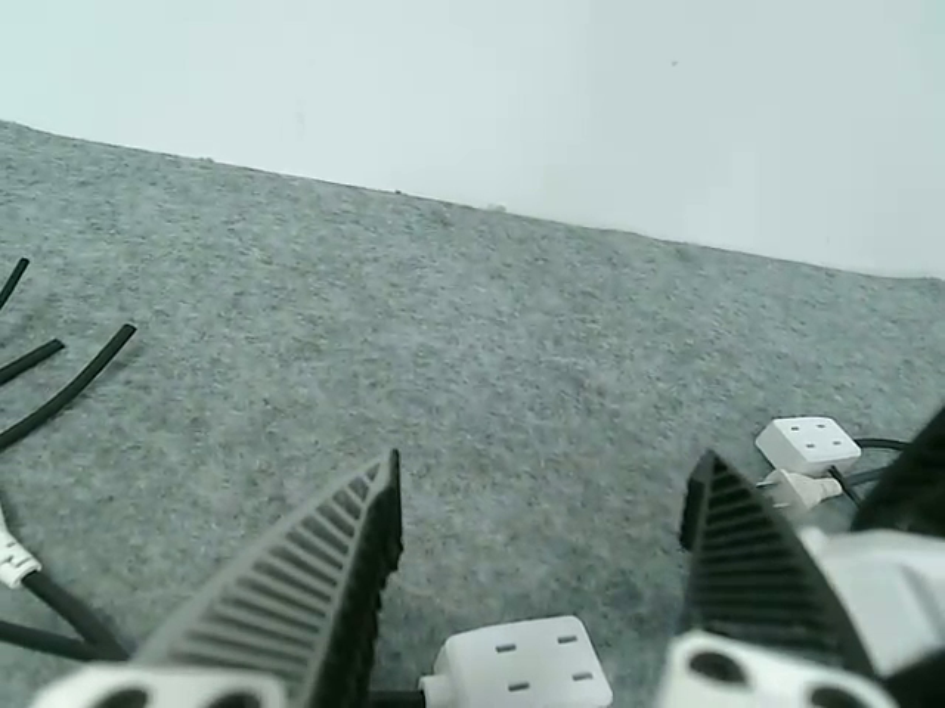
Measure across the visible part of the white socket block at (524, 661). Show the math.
True size: about 5.0 cm
Opposite edges: (436, 661), (598, 661)
Apparent size = 598 - 436 = 162 px
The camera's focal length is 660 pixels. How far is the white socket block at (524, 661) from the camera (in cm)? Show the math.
Depth = focal length * true size / apparent size = 660 * 5.0 / 162 = 20.4 cm
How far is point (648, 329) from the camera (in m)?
0.414
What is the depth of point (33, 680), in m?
0.175
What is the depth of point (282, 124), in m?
0.417
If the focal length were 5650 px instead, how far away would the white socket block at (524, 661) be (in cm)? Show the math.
Depth = focal length * true size / apparent size = 5650 * 5.0 / 162 = 174.4 cm
